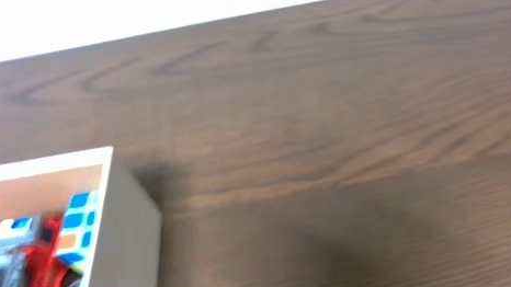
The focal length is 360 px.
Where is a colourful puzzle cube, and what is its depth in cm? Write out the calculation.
Pixel: (78, 233)
Opposite edges: (68, 265), (88, 193)
Size in pixels = √((88 − 68)² + (265 − 193)²) = 75 px
Actual size ≈ 6.0 cm
Distance = focal length × actual size ÷ size in pixels = 360 × 6.0 ÷ 75 = 28.8 cm
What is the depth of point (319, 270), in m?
0.305
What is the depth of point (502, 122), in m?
0.381
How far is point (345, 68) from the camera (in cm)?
45.3
